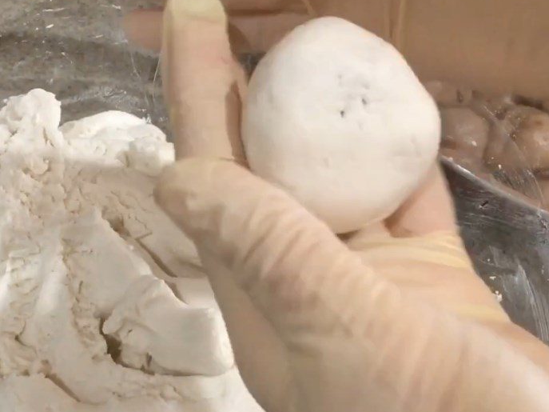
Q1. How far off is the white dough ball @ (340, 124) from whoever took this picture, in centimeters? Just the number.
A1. 25.9

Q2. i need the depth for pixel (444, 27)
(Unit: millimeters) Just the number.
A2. 310

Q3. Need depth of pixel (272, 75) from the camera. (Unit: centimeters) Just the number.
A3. 26.4

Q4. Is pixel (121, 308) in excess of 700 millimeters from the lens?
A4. no

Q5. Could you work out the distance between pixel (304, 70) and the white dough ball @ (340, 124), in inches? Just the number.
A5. 0.6

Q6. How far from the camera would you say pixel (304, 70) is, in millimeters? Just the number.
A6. 262

